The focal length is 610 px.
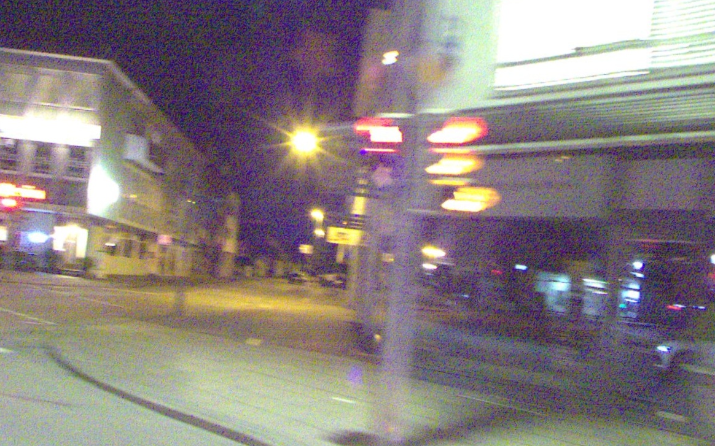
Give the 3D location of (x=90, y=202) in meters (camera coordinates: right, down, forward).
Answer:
(-12.78, -0.91, 29.03)

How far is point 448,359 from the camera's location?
30.7 feet

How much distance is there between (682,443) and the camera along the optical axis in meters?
6.71

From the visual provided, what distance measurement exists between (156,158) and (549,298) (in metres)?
25.7

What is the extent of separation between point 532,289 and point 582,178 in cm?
542

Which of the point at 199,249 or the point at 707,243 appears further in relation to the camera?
the point at 199,249

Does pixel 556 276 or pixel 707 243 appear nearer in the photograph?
pixel 707 243

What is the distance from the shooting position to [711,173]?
7.44m

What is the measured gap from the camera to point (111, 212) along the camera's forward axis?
31839 millimetres

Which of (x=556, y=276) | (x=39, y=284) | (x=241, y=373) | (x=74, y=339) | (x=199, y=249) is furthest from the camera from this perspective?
(x=199, y=249)

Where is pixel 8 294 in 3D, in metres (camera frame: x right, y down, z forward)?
(-10.85, 2.14, 18.47)

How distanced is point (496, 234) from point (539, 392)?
299 inches

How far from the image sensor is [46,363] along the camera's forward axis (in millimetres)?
8075

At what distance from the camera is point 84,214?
95.0 ft

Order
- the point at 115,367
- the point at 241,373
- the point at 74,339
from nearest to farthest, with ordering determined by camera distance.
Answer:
the point at 115,367 < the point at 241,373 < the point at 74,339

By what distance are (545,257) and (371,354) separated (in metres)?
5.12

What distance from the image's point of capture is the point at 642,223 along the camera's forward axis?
777 cm

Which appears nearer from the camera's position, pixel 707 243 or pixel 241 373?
pixel 707 243

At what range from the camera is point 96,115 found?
2944 centimetres

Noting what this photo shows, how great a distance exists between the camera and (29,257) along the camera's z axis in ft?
93.8

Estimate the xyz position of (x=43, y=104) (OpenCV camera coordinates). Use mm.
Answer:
(-15149, -5427, 29579)

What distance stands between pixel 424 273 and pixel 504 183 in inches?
75.7

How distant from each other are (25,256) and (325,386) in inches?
1114
